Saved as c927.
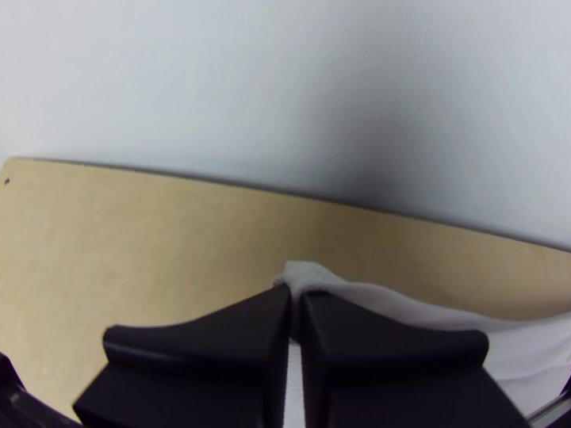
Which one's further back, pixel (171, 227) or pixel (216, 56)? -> Between pixel (216, 56) and pixel (171, 227), the one that lies farther from the camera is pixel (171, 227).
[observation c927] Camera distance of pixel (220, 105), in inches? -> The distance from the camera to pixel (220, 105) comes out to 5.9 inches.
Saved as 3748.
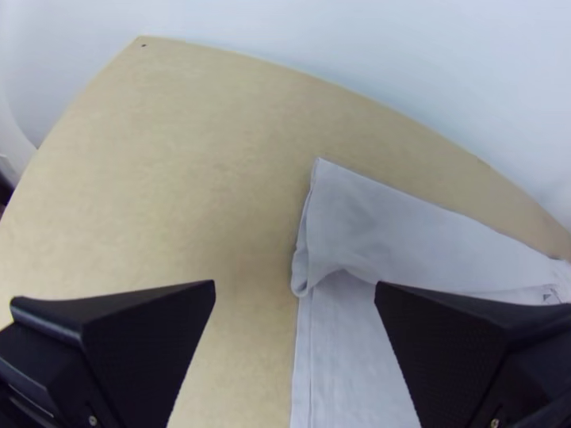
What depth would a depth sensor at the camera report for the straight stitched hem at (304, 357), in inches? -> The distance between the lens and the straight stitched hem at (304, 357) is 6.9 inches.
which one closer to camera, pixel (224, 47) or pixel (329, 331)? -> From the camera's viewpoint, the closer of pixel (224, 47) and pixel (329, 331) is pixel (329, 331).
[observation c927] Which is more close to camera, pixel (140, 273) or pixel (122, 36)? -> The nearer to the camera, of pixel (140, 273) and pixel (122, 36), is pixel (122, 36).
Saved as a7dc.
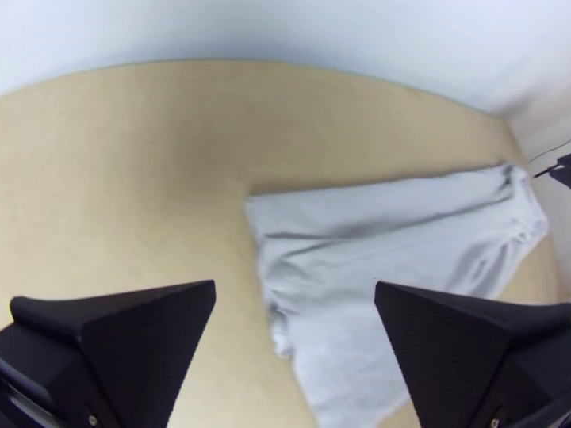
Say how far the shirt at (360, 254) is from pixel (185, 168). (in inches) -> As the crow flies, the shirt at (360, 254) to pixel (185, 168) is 6.3 inches.
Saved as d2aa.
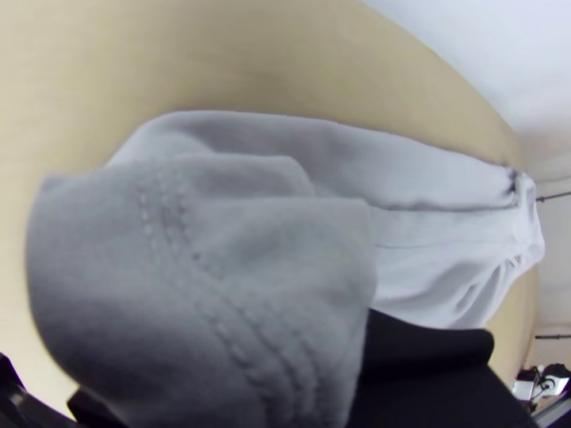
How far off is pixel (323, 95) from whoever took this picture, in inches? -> The estimated depth of pixel (323, 95) from the camera is 6.2 inches.
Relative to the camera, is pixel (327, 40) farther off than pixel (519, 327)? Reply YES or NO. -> NO
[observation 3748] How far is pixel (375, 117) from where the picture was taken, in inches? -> The camera sees pixel (375, 117) at a depth of 13.4 inches.
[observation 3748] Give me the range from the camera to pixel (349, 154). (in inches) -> Seen from the camera, pixel (349, 154) lies at a depth of 11.3 inches.
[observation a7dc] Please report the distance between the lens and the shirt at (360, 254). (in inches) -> From the lens, the shirt at (360, 254) is about 9.0 inches away.
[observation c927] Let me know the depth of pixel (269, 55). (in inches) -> In camera coordinates, pixel (269, 55) has a depth of 4.8 inches.
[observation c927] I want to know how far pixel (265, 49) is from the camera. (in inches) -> The camera is separated from pixel (265, 49) by 4.7 inches.
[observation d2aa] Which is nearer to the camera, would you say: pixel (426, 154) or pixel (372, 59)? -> Comparing pixel (426, 154) and pixel (372, 59), the smaller distance from the camera belongs to pixel (426, 154).
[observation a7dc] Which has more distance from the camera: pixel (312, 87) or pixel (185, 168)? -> Checking pixel (185, 168) against pixel (312, 87), the farther from the camera turns out to be pixel (312, 87).
